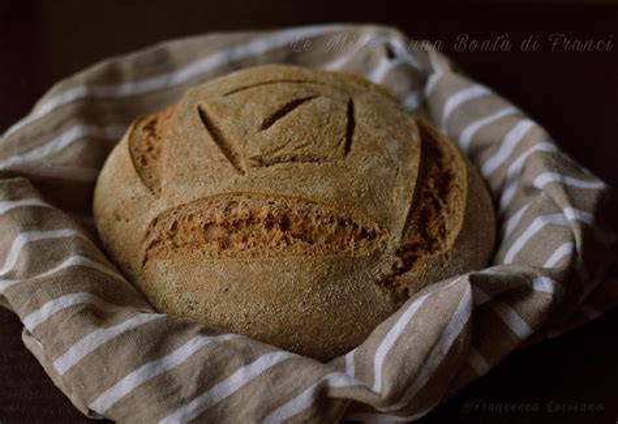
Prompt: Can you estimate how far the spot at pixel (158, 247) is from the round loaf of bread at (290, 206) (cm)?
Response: Looks like 8.2 cm.

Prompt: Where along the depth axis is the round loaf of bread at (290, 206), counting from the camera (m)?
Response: It's 0.776 m away.

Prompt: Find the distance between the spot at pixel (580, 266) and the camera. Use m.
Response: The spot at pixel (580, 266) sits about 0.794 m away.

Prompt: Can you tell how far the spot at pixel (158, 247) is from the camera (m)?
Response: 0.789 m from the camera.

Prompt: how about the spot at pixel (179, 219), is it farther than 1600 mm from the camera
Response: no

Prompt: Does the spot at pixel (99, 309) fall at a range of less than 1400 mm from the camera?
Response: yes

